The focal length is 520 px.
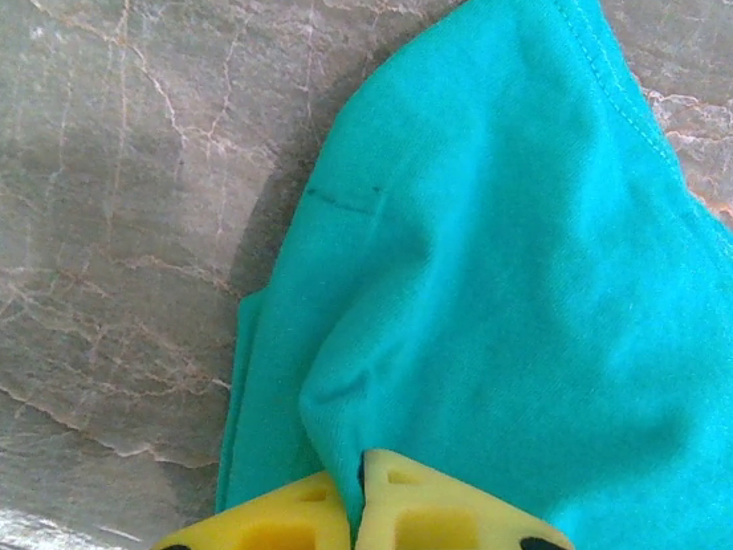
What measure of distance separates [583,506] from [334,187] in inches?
5.08

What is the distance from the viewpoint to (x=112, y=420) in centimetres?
11.2

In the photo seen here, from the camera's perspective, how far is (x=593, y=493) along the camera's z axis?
0.545 ft

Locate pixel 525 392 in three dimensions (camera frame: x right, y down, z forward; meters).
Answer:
(0.047, 0.035, 0.155)

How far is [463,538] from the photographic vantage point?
0.229 feet

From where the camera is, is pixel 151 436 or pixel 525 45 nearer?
pixel 151 436

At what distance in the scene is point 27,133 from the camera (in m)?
0.097

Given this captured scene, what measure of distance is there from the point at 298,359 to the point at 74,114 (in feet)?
0.227

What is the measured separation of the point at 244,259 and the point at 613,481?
0.453 ft

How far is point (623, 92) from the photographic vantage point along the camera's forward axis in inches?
6.22

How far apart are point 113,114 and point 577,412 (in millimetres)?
151

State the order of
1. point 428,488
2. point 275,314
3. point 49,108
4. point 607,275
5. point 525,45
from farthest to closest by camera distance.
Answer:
1. point 607,275
2. point 525,45
3. point 275,314
4. point 49,108
5. point 428,488

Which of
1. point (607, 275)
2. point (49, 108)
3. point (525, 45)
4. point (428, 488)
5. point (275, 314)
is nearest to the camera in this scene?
point (428, 488)

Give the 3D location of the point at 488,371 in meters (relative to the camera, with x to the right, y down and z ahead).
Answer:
(0.035, 0.028, 0.151)

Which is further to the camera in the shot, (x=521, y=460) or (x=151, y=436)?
(x=521, y=460)

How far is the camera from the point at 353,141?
124 mm

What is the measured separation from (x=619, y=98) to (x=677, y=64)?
0.106 ft

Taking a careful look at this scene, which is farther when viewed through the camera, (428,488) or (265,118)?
(265,118)

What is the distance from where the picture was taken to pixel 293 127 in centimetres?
12.0

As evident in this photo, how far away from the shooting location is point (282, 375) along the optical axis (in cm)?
12.0

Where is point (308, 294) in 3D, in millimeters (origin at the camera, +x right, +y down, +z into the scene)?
(-14, 5, 123)

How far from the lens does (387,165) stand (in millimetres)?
128

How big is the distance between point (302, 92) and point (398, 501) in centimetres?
8.9
